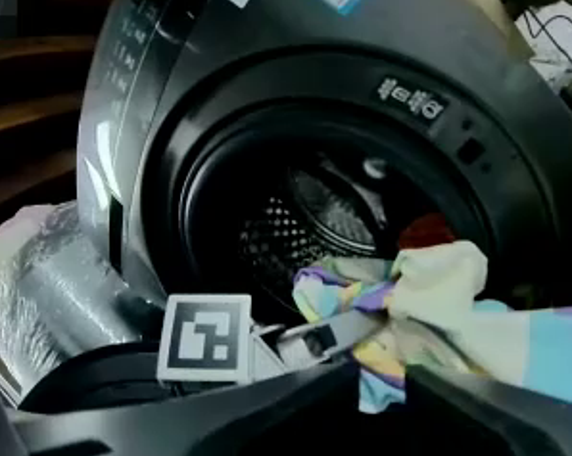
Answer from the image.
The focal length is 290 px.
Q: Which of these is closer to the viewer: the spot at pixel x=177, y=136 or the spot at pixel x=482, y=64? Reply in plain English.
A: The nearer to the camera, of the spot at pixel x=177, y=136 and the spot at pixel x=482, y=64, is the spot at pixel x=482, y=64.
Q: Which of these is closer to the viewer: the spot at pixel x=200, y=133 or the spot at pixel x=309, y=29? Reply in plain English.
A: The nearer to the camera, of the spot at pixel x=200, y=133 and the spot at pixel x=309, y=29, is the spot at pixel x=309, y=29.
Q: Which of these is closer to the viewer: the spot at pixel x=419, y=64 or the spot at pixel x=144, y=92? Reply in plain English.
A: The nearer to the camera, of the spot at pixel x=419, y=64 and the spot at pixel x=144, y=92, is the spot at pixel x=419, y=64.
